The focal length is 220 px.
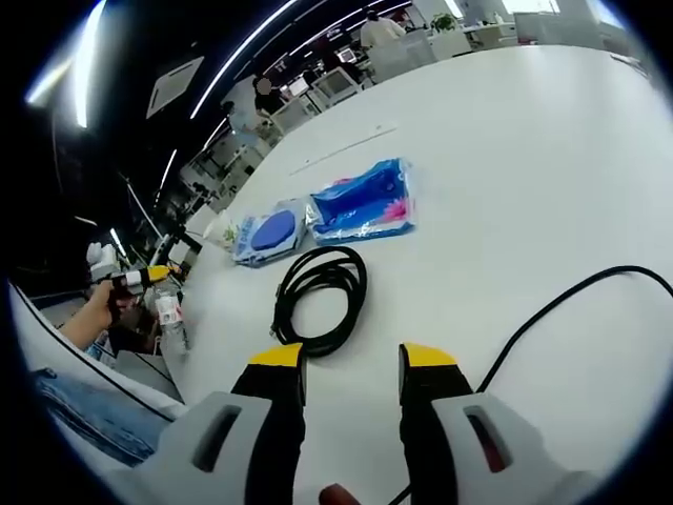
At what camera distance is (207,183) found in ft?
14.510

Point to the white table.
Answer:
[548,158]

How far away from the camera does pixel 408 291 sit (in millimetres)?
168

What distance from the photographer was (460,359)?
0.375 ft

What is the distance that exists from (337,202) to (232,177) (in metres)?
4.840

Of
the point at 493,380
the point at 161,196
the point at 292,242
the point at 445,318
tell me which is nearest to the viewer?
the point at 493,380

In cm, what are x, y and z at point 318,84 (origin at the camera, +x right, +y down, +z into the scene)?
(-35.3, -196.9, 215.4)

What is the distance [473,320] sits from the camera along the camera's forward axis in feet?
0.408

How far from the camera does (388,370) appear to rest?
0.137 meters

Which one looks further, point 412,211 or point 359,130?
point 359,130

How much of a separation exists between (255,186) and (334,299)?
2.156ft

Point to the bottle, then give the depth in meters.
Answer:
[168,314], 0.294 meters

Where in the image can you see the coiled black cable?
(321, 300)

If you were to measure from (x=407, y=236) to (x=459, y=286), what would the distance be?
0.243 feet

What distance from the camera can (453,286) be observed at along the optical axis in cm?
14.8

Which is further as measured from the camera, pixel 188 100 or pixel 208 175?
pixel 208 175

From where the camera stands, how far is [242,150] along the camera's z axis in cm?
395.3

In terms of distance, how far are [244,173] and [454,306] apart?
4978 millimetres

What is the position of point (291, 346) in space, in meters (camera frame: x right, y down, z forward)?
(-0.027, 0.049, 0.098)

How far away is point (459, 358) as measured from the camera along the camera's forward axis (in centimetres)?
11.5
